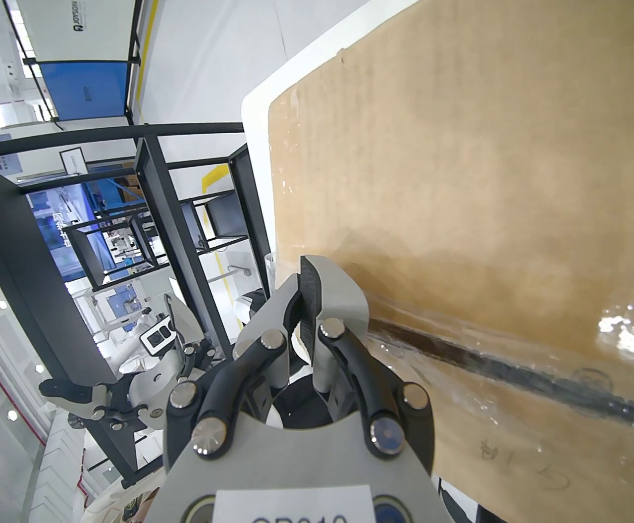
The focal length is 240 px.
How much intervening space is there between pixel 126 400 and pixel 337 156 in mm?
302

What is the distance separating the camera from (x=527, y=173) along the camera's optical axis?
0.07 metres

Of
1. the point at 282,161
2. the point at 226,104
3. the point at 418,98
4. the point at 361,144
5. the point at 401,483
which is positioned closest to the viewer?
the point at 401,483

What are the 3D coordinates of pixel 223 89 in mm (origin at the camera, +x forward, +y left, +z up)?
(1474, 533, 1149)

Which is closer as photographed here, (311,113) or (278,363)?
(278,363)

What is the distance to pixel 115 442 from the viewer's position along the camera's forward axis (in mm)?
547

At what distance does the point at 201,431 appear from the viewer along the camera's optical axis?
0.197ft

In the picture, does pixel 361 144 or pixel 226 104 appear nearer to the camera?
pixel 361 144

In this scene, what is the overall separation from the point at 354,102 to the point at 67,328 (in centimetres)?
83.9

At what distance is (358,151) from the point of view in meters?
0.11

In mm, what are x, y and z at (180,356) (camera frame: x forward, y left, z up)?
(250, 130, -92)

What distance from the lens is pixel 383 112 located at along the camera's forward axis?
0.308ft

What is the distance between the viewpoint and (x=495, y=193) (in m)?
0.07

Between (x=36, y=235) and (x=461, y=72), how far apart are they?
992 mm

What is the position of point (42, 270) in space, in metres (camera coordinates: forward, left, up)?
(0.587, 0.675, -0.002)

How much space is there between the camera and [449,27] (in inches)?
2.65

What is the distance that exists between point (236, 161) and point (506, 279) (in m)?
1.06

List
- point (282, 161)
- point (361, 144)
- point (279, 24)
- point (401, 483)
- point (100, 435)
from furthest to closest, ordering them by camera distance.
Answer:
point (279, 24)
point (100, 435)
point (282, 161)
point (361, 144)
point (401, 483)

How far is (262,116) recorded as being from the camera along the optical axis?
407 mm

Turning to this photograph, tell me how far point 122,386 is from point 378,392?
292mm

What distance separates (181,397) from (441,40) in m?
0.14

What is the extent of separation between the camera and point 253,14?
1074 millimetres
